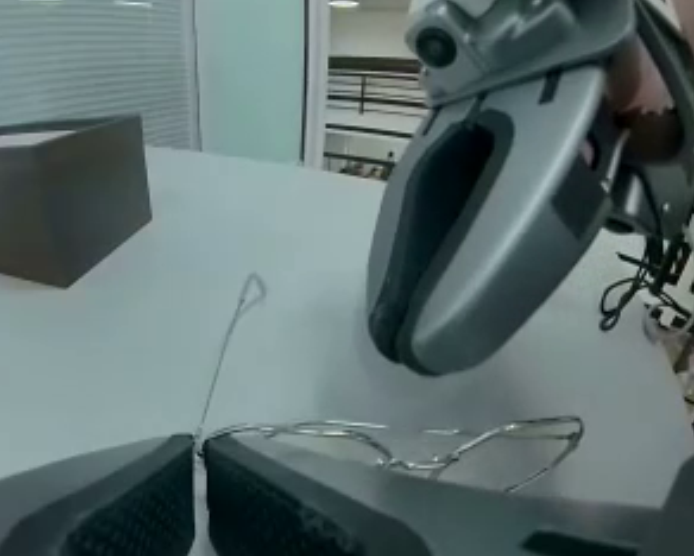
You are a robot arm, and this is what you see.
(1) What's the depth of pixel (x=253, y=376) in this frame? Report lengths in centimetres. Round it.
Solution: Estimated at 16 centimetres.
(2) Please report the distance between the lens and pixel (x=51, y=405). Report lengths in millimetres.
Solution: That's 115 millimetres.
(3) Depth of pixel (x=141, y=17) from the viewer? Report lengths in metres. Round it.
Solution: 0.76 metres or so.
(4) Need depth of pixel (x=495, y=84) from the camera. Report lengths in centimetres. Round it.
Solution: Its depth is about 13 centimetres.
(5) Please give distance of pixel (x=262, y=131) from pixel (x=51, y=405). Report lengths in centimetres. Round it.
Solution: Around 175 centimetres, point to point.
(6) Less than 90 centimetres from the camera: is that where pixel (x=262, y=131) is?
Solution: No
